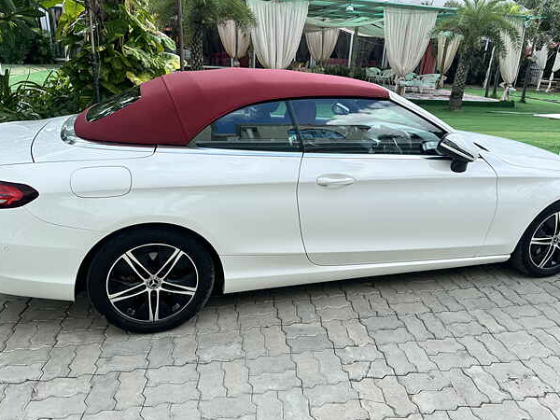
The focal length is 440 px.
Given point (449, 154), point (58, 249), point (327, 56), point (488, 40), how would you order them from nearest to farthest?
point (58, 249)
point (449, 154)
point (488, 40)
point (327, 56)

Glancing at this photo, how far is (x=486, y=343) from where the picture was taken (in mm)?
2669

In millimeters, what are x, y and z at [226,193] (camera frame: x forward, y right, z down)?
(2480, -300, -91)

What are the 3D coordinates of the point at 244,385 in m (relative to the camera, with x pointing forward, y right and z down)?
(2.26, -0.18, 0.90)

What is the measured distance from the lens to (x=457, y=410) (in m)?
2.15

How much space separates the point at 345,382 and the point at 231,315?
90 cm

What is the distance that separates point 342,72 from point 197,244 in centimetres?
1713

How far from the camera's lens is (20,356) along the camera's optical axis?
242cm

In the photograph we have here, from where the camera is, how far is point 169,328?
104 inches

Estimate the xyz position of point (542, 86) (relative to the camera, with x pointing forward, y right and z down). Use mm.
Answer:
(26055, 15535, -7310)

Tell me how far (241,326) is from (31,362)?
1.15 meters

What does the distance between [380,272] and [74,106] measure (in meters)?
4.36

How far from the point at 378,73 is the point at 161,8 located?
37.2 ft

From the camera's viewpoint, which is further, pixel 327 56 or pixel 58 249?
pixel 327 56

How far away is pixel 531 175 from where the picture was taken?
3111 mm

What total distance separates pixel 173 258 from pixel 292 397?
984 millimetres

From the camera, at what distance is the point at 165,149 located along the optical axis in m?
2.49

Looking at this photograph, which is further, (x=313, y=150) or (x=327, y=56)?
(x=327, y=56)

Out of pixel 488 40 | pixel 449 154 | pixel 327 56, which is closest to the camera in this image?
pixel 449 154

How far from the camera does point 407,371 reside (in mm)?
2408

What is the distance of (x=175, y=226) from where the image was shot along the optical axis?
247cm

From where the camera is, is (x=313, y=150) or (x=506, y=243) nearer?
(x=313, y=150)

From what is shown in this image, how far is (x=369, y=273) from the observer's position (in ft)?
9.71
